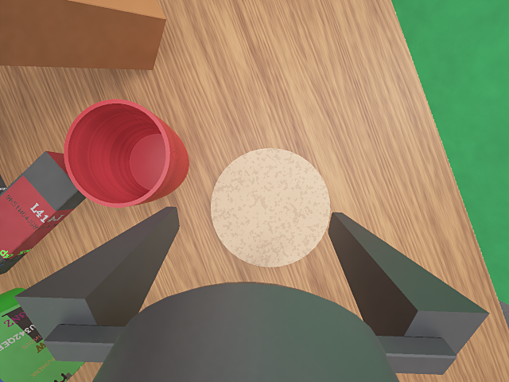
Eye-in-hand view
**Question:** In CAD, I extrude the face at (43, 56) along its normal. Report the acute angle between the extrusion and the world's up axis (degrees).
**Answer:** 90 deg

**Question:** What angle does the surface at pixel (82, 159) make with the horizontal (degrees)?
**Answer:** 89 deg

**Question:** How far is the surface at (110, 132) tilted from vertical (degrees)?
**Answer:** 5 deg

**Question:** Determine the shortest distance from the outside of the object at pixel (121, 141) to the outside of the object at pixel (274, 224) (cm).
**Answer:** 2.5 centimeters

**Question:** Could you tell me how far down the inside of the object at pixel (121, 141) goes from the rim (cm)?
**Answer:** 5.1 centimeters

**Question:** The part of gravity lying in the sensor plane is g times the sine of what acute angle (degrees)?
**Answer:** 2 deg

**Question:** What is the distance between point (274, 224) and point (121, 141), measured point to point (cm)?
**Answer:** 14.3 centimeters

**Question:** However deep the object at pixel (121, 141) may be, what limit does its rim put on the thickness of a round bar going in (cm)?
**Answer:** 6.2 centimeters

